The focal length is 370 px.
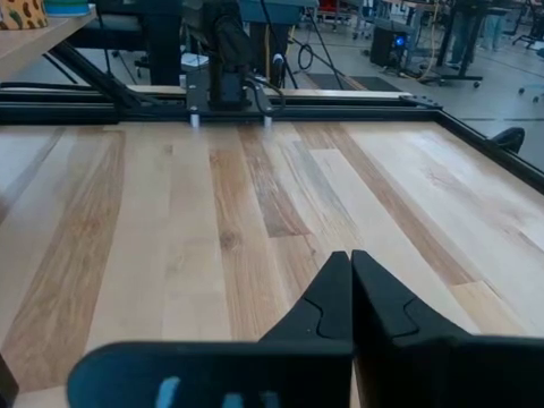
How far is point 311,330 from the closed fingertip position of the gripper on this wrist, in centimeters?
4.9

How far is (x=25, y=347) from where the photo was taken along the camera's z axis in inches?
9.35

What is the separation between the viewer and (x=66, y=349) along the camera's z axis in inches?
9.30

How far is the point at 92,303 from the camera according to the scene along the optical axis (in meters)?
0.27

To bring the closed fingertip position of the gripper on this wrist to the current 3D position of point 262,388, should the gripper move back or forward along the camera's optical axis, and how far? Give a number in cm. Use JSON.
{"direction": "back", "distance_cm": 7.1}

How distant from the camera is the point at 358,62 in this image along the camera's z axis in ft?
15.39

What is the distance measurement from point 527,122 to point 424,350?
160.26 inches

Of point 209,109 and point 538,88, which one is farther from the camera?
point 538,88

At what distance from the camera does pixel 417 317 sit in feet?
0.21

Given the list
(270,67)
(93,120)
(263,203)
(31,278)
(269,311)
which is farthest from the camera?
(270,67)

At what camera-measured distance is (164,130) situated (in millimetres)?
529

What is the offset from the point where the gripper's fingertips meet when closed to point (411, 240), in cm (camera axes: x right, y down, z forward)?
(11.3, 1.6, 23.4)

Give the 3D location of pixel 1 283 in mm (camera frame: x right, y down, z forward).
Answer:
(-191, 57, 281)

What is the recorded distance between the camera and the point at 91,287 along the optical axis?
28.0 centimetres

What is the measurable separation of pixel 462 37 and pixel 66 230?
15.626ft

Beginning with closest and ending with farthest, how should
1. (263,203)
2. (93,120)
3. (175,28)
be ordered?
(263,203) < (93,120) < (175,28)

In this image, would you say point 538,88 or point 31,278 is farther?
point 538,88

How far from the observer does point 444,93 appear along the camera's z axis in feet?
12.61

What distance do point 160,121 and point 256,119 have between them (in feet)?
0.46

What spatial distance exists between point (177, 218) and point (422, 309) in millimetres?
312

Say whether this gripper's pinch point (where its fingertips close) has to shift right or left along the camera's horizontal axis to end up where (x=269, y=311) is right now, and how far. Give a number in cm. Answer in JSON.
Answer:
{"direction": "left", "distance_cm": 2.4}

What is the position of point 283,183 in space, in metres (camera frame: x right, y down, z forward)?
(0.015, -0.024, 0.422)

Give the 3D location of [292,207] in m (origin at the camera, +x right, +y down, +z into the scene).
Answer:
(0.023, 0.004, 0.380)

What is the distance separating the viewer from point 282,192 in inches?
15.95

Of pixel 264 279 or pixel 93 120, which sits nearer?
pixel 264 279

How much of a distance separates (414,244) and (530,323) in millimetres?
114

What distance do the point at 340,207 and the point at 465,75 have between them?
4655mm
